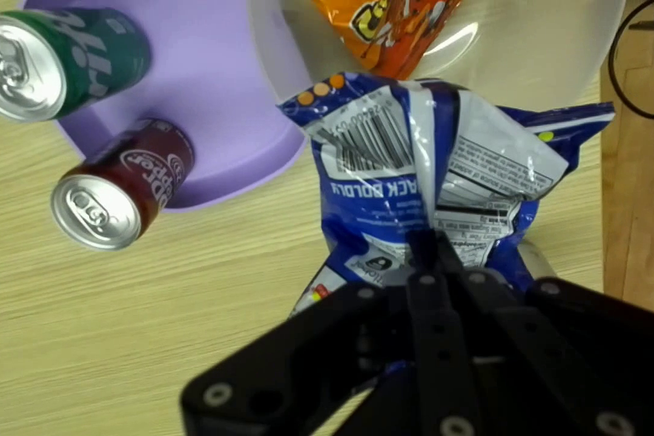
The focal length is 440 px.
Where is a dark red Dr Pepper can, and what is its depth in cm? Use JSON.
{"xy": [112, 194], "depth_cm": 26.4}
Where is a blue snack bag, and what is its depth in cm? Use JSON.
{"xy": [435, 161], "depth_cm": 14.8}
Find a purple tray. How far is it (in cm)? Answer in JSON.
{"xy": [204, 89], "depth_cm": 33.9}
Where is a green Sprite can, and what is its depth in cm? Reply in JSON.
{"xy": [48, 59], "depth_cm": 22.8}
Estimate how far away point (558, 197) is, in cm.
38.6
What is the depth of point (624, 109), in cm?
107.1
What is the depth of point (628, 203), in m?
1.196
